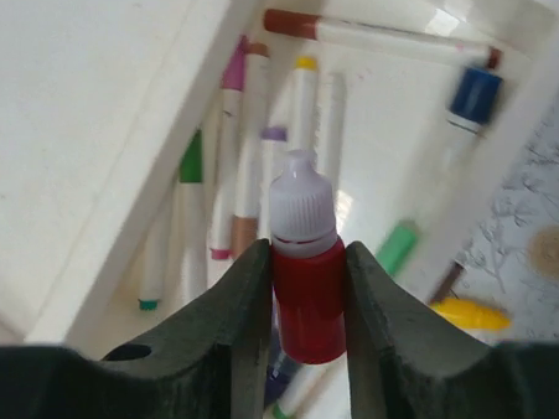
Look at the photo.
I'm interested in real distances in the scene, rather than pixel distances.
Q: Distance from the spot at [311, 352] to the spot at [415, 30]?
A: approximately 19.1 cm
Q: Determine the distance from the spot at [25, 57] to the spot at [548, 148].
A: approximately 35.0 cm
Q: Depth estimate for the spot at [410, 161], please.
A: approximately 26.6 cm
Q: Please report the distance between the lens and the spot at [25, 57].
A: approximately 24.7 cm
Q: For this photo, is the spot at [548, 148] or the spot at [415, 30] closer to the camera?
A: the spot at [415, 30]
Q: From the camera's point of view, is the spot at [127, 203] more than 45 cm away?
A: no
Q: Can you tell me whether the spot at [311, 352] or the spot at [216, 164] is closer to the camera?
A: the spot at [311, 352]
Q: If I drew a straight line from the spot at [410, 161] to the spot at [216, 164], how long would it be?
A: approximately 10.5 cm
